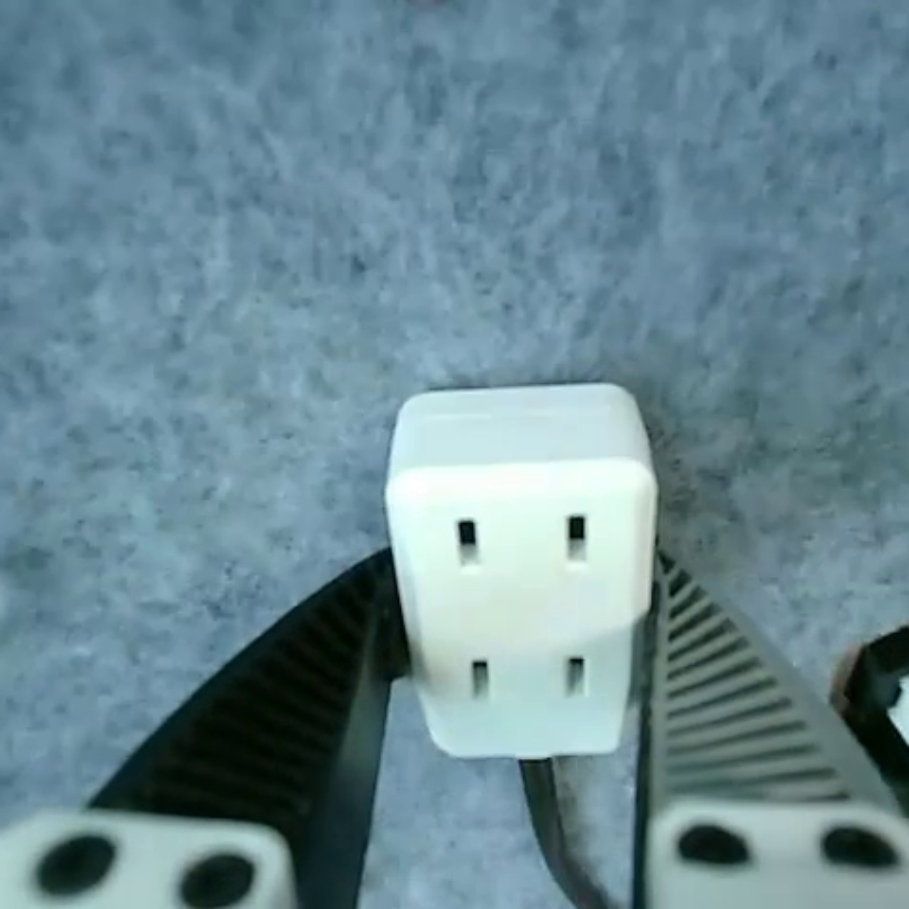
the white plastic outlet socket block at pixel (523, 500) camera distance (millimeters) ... 96
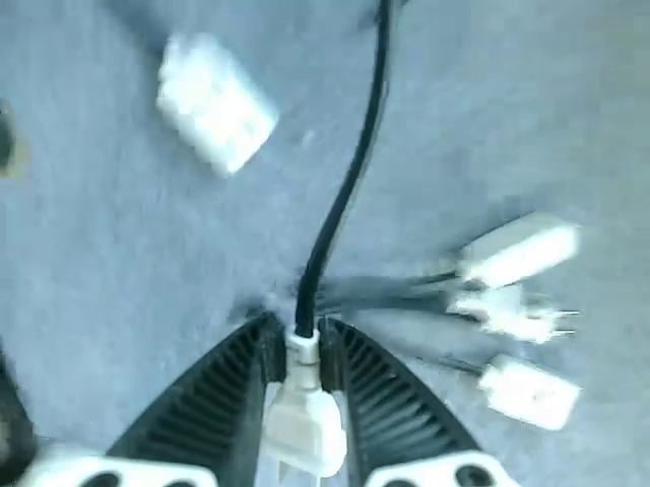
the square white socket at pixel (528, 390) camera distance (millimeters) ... 266
